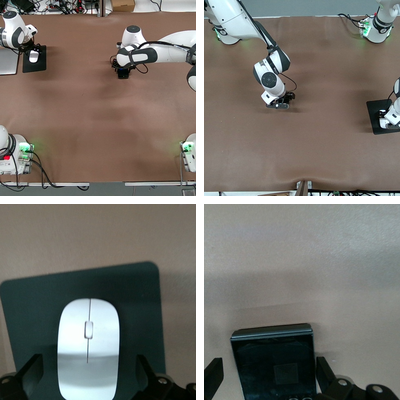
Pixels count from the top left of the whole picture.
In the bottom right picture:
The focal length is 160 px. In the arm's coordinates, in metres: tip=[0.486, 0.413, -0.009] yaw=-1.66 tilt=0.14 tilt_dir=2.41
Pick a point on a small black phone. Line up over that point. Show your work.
Small black phone: at (275, 363)
Going straight down, the gripper lands at: (269, 360)
Error right in the image ≈ 0.009 m
Error up in the image ≈ 0.011 m
Image right, in the arm's axes = (cos(yaw), sin(yaw)) = (cos(-1.66), sin(-1.66)) = (-0.089, -0.996)
Image up, in the arm's axes = (-sin(yaw), cos(yaw)) = (0.996, -0.089)
Move = error right × image right + error up × image up = 0.009 × (-0.089, -0.996) + 0.011 × (0.996, -0.089) = (0.010, -0.010) m
Target = tip + move = (0.486, 0.413) + (0.010, -0.010) = (0.496, 0.403) m
Length of the move = √(0.010² + (-0.010)²) = 0.014 m
Lined up already (within 0.02 m)? 0.014 < 0.02, so yes
